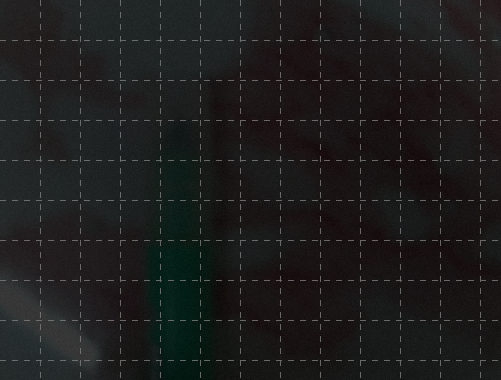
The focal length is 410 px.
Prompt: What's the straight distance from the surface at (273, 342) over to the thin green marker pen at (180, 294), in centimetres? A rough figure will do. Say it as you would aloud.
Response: Three centimetres.

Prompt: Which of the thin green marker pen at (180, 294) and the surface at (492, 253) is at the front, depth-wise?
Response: The thin green marker pen at (180, 294).

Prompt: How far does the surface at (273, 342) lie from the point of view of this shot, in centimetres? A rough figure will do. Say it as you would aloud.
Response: Nine centimetres.

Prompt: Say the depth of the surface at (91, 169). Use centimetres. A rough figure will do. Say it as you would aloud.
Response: Nine centimetres.

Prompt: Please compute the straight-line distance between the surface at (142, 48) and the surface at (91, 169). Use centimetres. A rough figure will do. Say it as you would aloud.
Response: Three centimetres.

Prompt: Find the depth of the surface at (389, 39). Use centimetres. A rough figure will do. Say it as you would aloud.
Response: Ten centimetres.

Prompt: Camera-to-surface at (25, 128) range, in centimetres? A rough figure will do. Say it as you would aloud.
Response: Nine centimetres.

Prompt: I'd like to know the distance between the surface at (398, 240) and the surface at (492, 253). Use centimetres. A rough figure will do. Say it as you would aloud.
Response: Four centimetres.

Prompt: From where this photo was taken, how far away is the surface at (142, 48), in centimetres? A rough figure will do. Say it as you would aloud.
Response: Ten centimetres.

